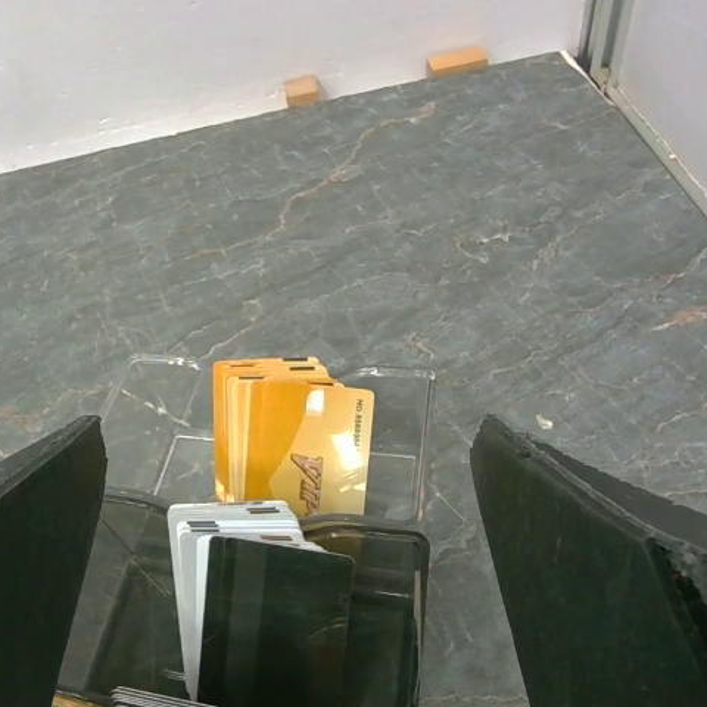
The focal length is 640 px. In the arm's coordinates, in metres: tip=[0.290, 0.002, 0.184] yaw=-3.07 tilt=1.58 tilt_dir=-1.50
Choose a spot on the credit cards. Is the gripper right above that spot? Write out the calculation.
Credit cards: pixel (259, 597)
Where the gripper would land: (354, 616)
Offset right in the picture ~ -0.037 m
Offset up in the picture ~ 0.007 m
Picture right, in the arm's axes = (cos(yaw), sin(yaw)) = (cos(-3.07), sin(-3.07)) = (-0.997, -0.072)
Picture up, in the arm's axes = (-sin(yaw), cos(yaw)) = (0.072, -0.997)
Move = offset right * picture right + offset up * picture up = -0.037 * (-0.997, -0.072) + 0.007 * (0.072, -0.997) = (0.037, -0.004) m
New position = tip + move = (0.290, 0.002) + (0.037, -0.004) = (0.327, -0.002) m
Length of the move = sqrt(0.037**2 + (-0.004)**2) = 0.037 m
Lined up (within 0.02 m)? 0.037 >= 0.02, so no
